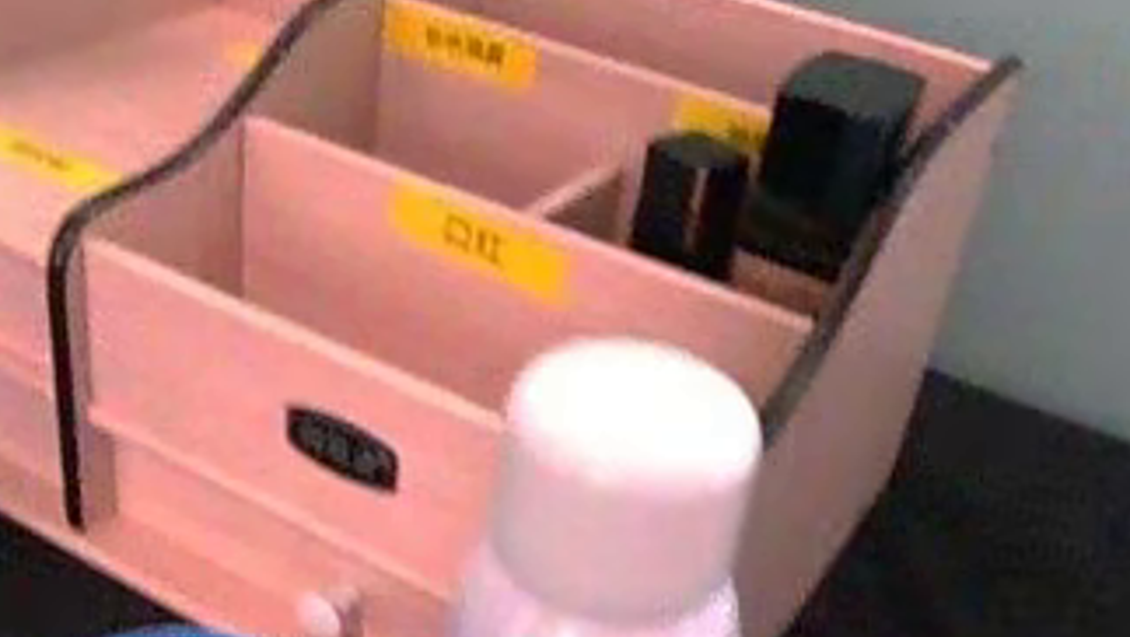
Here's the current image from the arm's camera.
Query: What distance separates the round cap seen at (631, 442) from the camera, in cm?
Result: 17.8 cm
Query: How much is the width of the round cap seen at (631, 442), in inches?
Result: 1.3 in
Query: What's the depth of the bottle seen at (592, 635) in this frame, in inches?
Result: 7.4 in
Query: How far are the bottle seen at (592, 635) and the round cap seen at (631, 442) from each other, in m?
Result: 0.029 m
